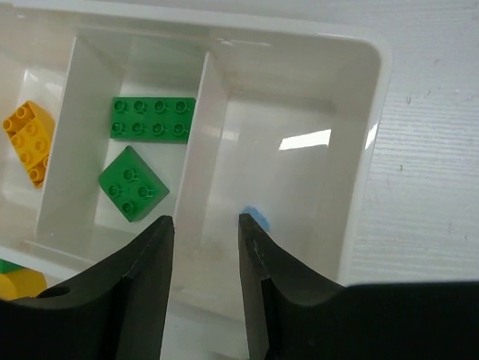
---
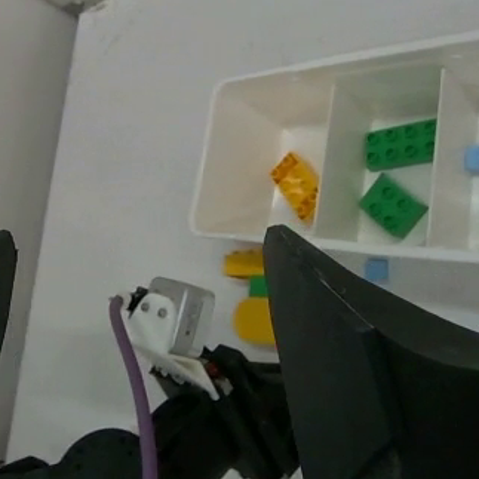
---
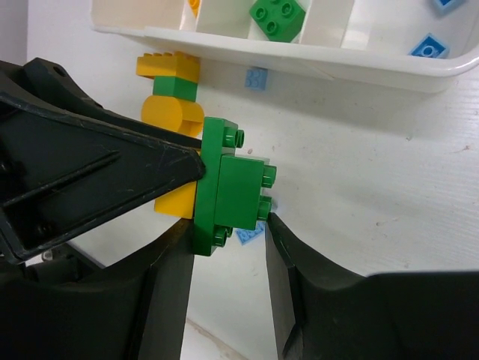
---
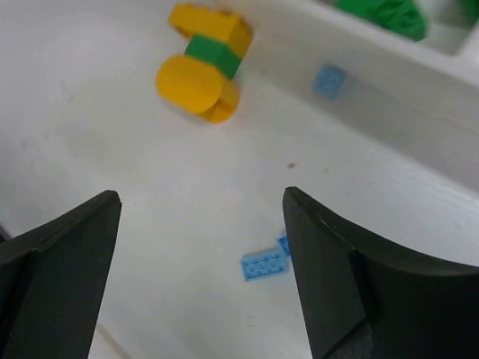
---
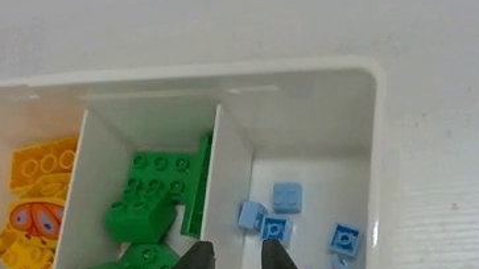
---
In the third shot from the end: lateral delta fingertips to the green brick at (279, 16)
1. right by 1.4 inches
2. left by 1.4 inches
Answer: 1
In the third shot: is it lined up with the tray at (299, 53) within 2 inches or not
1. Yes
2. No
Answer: 2
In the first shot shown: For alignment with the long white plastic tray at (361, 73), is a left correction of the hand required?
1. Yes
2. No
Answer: 2
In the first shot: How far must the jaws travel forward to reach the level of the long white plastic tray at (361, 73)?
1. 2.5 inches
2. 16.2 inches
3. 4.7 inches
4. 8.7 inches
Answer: 1
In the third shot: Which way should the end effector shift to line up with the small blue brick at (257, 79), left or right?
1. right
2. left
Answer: 1
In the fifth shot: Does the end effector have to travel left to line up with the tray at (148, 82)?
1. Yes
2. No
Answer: 1
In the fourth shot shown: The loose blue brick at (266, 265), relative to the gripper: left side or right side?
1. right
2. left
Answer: 1
